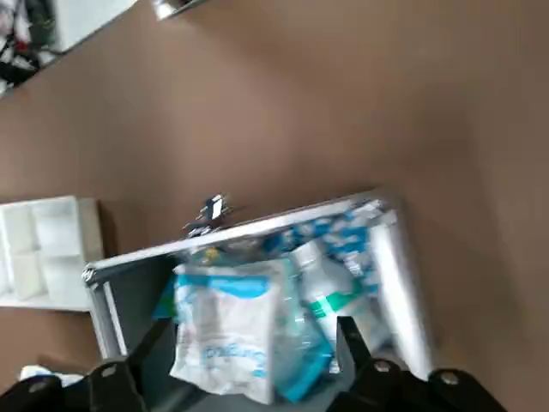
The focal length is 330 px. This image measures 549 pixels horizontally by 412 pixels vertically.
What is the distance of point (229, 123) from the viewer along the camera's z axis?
34.6 cm

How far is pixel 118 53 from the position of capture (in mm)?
393

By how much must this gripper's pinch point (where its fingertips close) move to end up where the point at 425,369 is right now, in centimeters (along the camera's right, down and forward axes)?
(9.0, 3.4, 2.5)

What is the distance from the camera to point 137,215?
40.6 centimetres

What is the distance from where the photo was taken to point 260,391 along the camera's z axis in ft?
0.901

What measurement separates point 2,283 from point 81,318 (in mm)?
140

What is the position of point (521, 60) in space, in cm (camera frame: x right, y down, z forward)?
(18.5, -11.1, 24.8)

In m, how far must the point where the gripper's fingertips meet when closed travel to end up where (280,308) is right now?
0.120

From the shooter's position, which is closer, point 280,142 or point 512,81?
point 512,81

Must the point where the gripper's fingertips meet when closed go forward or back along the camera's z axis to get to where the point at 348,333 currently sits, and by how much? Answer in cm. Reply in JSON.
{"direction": "back", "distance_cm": 3.1}

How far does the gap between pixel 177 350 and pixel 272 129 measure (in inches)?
8.71

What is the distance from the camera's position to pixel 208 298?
0.911 ft

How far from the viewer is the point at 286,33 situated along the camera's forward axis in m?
0.314

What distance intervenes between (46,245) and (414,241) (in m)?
0.486

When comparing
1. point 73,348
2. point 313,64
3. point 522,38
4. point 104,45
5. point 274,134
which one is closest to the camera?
point 522,38

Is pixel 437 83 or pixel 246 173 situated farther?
pixel 246 173

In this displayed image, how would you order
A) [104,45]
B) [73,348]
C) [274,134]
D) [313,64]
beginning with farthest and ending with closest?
[73,348] → [104,45] → [274,134] → [313,64]

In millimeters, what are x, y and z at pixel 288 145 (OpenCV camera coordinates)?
(13, -60, 324)

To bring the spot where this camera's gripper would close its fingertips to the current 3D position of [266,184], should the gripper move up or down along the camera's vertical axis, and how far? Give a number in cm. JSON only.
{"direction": "up", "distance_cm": 7.7}

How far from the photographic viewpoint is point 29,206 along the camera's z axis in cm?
45.7

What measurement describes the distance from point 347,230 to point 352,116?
0.104 meters

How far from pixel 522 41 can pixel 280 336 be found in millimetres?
297

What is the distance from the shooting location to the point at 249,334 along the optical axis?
0.268 metres

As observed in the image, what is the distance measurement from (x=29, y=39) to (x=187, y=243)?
42.4 cm

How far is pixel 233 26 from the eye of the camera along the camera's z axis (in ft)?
1.095

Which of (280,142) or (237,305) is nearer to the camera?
(237,305)

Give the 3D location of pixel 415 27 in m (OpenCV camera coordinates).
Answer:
(0.116, -0.149, 0.273)
